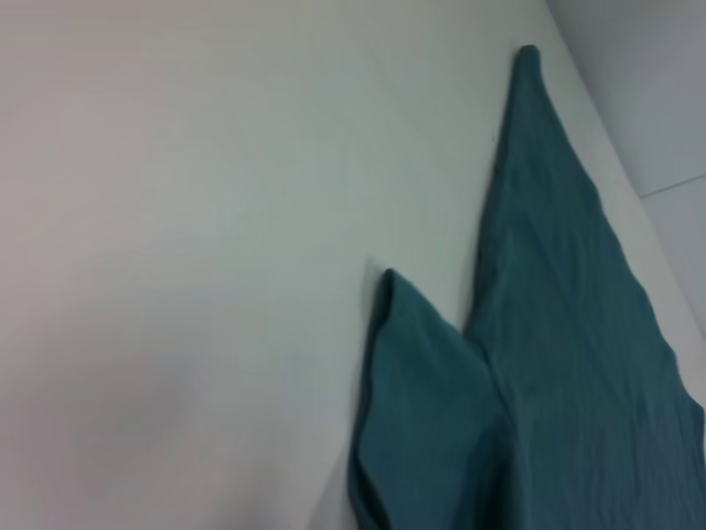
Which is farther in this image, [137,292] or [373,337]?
[373,337]

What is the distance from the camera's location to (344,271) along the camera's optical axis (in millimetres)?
267

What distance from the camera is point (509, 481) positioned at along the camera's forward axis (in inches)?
12.27

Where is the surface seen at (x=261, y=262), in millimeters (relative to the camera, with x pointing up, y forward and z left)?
(2, 225, 28)

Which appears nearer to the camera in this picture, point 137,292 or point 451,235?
point 137,292

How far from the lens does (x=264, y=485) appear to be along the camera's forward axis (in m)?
0.195

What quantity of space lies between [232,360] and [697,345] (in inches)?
40.42

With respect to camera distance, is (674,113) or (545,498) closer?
(545,498)

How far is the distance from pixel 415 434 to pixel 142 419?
134 millimetres

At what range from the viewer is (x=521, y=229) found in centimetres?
46.8

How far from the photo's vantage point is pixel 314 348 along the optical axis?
23.5 cm

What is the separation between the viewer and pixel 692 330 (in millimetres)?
1046

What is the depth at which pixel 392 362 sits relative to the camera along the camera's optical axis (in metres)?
0.274

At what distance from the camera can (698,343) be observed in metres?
1.060

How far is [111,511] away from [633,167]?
973 mm

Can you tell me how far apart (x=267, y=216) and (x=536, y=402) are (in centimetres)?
22.6

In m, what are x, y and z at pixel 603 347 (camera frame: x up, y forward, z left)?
(-0.064, 0.561, -0.214)

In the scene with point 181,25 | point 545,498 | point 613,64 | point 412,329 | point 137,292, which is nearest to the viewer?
point 137,292

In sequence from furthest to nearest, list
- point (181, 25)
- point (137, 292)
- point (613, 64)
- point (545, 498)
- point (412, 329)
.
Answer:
point (613, 64), point (545, 498), point (412, 329), point (181, 25), point (137, 292)

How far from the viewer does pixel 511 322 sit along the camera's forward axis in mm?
395

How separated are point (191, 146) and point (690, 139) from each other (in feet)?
2.953

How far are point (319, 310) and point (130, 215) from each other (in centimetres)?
8.3

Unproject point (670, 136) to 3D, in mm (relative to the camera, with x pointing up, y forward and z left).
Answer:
(184, 939, -448)
